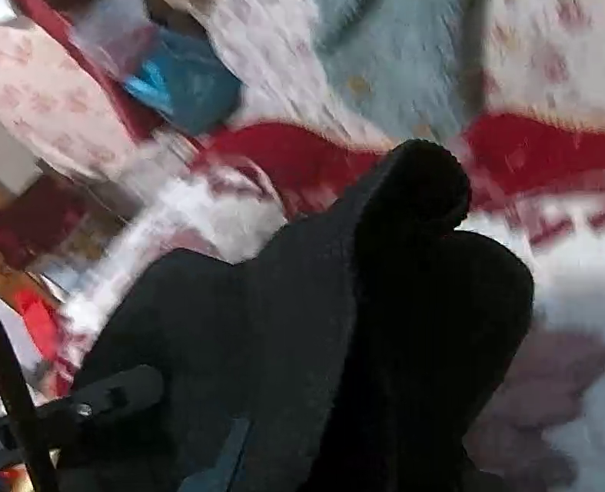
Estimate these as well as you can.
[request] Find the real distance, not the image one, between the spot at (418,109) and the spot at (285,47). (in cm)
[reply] 31.1
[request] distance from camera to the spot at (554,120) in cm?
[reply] 34.1
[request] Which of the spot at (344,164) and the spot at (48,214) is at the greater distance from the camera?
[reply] spot at (48,214)
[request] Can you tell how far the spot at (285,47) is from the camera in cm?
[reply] 67.4
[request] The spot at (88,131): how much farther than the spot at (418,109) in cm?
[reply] 101.1
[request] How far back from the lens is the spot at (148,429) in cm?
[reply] 19.9
